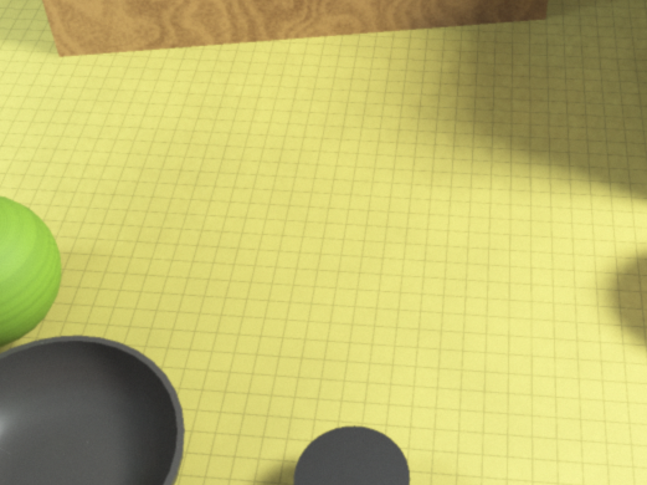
- Depth estimate for the bowl at (46, 455), please.
- 467mm
- quick check: pixel (453, 49) or pixel (142, 461) closer to cam?
- Pixel (142, 461)
- depth of pixel (640, 23)
- 657mm
- How far away does pixel (568, 184) sit from the point where this was shot?
- 565mm
- Pixel (570, 381) — depth?
- 481mm
- Is pixel (91, 449) nearer to the camera than pixel (199, 1), or the other way round?
- Pixel (91, 449)
- distance from pixel (199, 1) to the bowl at (46, 455)?
- 300mm
